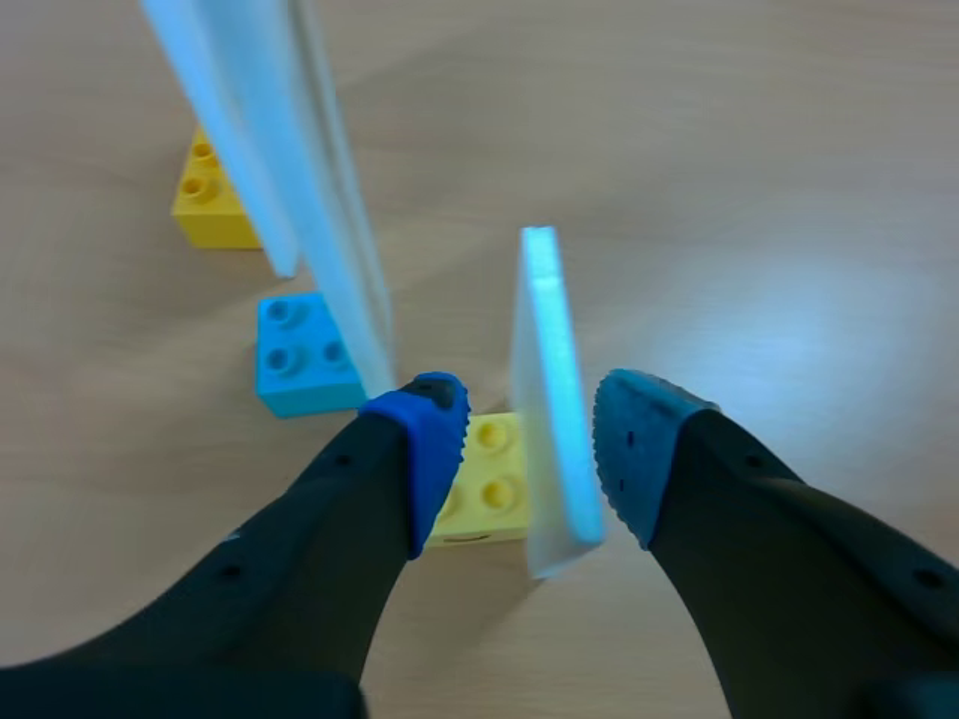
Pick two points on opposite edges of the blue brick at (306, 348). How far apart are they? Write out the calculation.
Actual span ≈ 3.6 cm
Endpoints: (300, 294), (314, 414)
Span in the image = √((314 − 300)² + (414 − 294)²) = 121 px
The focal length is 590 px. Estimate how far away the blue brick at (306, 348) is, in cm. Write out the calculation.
Distance from the camera = focal length × actual span / span in the image = 590 × 3.6 / 121 = 17.6 cm
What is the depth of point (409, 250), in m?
0.204
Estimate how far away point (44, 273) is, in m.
0.200
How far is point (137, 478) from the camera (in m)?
0.172
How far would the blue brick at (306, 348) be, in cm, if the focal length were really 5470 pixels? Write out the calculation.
Distance from the camera = focal length × actual span / span in the image = 5470 × 3.6 / 121 = 162.7 cm
